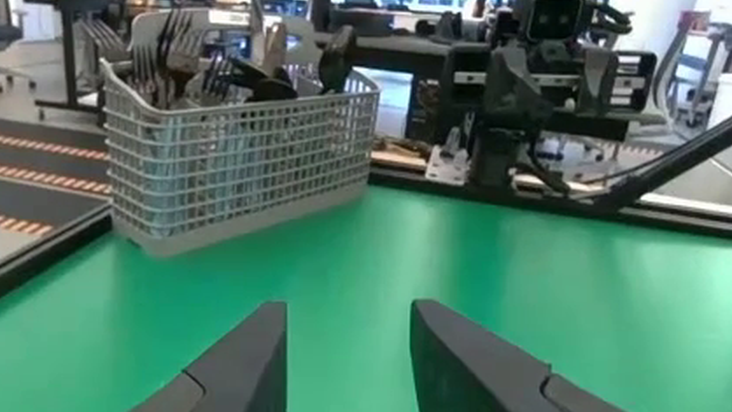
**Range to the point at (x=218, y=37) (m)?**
0.547 meters

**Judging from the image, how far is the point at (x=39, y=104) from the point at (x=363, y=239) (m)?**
4.366 meters

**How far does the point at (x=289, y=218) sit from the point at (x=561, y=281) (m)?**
0.274 meters

